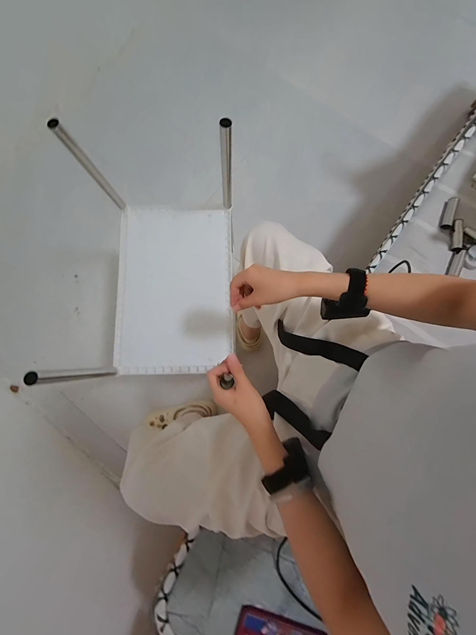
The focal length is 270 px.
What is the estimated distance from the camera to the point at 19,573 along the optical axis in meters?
0.586

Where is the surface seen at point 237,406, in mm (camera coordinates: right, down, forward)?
(-1, 124, 382)

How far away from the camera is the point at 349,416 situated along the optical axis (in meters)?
0.346

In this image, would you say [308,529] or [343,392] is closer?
[308,529]

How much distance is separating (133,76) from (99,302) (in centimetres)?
109.7

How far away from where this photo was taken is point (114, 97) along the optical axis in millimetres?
1294

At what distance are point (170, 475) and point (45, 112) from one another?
1.712 meters

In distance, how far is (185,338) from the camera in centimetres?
65.5

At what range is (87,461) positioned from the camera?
3.000ft

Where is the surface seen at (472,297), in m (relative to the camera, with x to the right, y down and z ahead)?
(0.286, -0.025, 0.331)

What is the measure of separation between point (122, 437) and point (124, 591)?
38.1 cm

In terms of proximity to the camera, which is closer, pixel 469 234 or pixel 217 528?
pixel 217 528

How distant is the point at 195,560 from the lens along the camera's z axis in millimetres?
516

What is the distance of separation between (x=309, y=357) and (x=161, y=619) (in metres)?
0.530

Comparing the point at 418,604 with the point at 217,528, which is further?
the point at 217,528

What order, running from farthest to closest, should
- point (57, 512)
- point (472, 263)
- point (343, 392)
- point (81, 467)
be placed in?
point (81, 467) → point (57, 512) → point (472, 263) → point (343, 392)

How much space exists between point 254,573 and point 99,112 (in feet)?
6.115

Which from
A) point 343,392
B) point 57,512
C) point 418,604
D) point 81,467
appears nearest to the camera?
point 418,604

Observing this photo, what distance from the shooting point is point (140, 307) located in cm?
63.9

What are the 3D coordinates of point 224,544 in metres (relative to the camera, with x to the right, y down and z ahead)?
(-0.027, 0.431, 0.522)

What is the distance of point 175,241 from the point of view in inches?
26.31

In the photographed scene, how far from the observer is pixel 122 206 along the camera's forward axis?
0.690 m

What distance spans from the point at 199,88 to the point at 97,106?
0.518m
